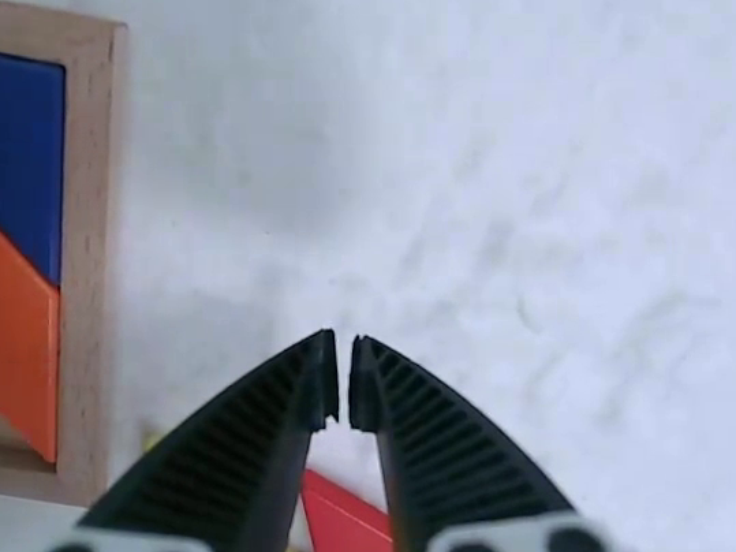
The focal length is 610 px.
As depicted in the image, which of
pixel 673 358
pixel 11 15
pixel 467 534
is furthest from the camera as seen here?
pixel 673 358

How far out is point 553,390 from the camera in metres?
0.157

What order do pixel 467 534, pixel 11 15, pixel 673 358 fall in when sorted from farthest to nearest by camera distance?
pixel 673 358
pixel 11 15
pixel 467 534

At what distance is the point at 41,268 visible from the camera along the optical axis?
140 millimetres

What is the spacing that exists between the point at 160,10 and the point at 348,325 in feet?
0.269

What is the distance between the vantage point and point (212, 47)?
0.437 feet

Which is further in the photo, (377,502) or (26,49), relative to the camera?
(377,502)

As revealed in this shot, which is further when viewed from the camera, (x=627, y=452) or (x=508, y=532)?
(x=627, y=452)

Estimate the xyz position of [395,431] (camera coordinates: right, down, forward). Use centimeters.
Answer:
(0.5, 2.6, 10.2)

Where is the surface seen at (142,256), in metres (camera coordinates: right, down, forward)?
(-0.054, -0.005, 0.149)

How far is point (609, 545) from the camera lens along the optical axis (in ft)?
0.247

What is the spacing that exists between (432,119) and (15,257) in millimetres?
98

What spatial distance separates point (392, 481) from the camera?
0.094m

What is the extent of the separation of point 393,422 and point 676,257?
0.085m

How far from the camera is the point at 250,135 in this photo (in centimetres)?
13.9

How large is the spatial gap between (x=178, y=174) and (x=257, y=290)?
1.29 inches

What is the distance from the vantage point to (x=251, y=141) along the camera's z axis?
0.139 metres

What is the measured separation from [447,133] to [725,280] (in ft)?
0.249

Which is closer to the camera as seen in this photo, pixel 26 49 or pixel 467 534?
pixel 467 534

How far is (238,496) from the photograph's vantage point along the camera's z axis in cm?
8.8

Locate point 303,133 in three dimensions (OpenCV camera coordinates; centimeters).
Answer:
(-1.4, -3.2, 13.9)

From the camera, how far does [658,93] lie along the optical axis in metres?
0.134

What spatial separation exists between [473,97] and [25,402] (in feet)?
0.423
